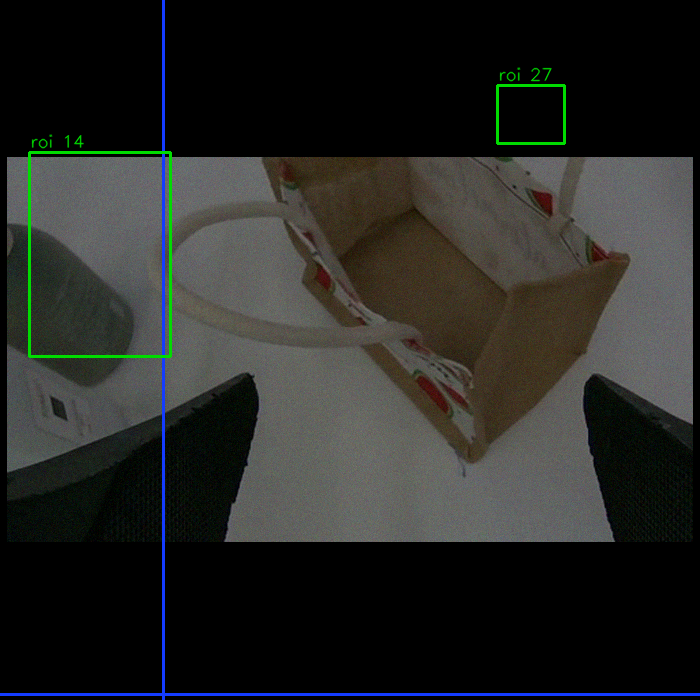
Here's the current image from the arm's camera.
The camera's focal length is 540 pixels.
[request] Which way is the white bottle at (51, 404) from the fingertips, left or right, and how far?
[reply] 234 mm left or so.
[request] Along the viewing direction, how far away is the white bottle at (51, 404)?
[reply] Its depth is about 332 mm.
